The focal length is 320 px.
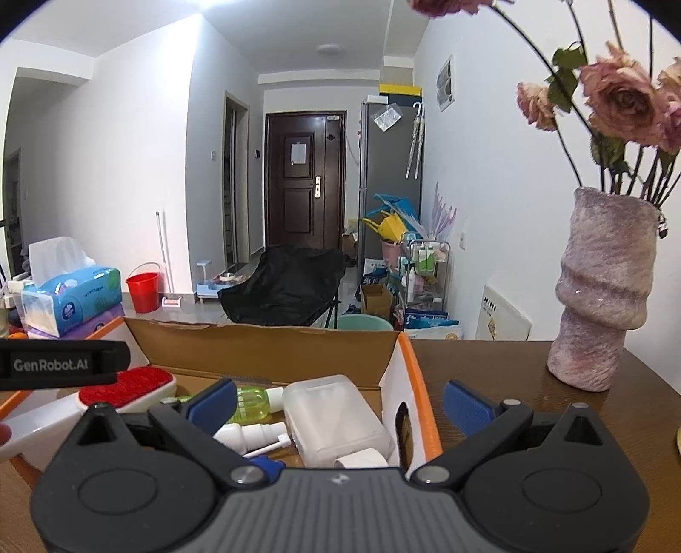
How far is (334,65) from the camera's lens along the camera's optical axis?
333.7 centimetres

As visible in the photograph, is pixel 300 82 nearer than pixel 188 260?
No

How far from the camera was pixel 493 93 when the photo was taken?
1.052 metres

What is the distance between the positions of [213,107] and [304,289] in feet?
7.726

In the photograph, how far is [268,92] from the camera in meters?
3.797

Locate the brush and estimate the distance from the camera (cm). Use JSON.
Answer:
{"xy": [128, 385], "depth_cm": 23.6}

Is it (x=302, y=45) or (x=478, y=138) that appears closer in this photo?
(x=478, y=138)

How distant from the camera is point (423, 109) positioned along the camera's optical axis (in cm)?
240.8

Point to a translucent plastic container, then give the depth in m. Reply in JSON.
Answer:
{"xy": [332, 415], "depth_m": 0.238}

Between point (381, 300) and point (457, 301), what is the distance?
58.8cm

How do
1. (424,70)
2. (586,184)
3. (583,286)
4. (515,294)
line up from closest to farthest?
(583,286), (586,184), (515,294), (424,70)

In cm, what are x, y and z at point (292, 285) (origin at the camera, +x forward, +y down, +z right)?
(163.9, -11.7, -25.5)

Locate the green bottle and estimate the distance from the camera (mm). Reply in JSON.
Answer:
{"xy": [251, 402], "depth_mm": 266}

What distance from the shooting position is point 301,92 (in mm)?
3792

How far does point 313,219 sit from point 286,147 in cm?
117.4

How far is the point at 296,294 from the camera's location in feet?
5.321

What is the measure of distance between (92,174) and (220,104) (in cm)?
151.8

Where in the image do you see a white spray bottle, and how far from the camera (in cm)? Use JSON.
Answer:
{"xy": [251, 436], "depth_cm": 23.3}

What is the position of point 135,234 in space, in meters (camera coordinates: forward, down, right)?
(2.428, -0.676, -1.899)

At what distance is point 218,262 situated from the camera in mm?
3192

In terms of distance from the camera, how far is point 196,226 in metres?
2.604
